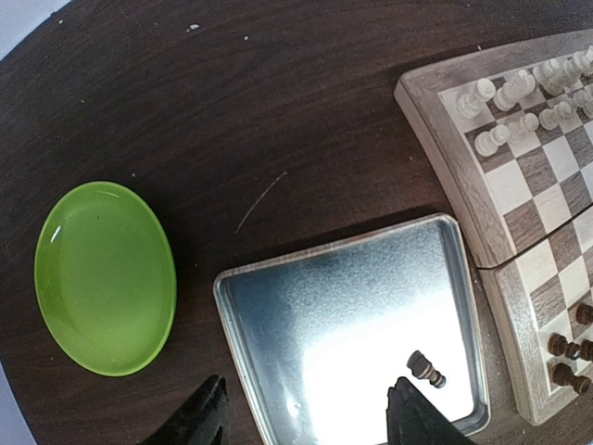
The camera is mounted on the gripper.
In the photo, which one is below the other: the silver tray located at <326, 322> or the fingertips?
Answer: the fingertips
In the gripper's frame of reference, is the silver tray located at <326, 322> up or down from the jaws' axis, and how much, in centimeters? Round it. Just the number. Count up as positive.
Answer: -5
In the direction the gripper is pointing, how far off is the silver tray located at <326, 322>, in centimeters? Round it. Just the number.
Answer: 10
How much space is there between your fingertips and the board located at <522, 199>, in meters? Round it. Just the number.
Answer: 0.18
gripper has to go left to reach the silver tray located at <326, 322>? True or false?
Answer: false
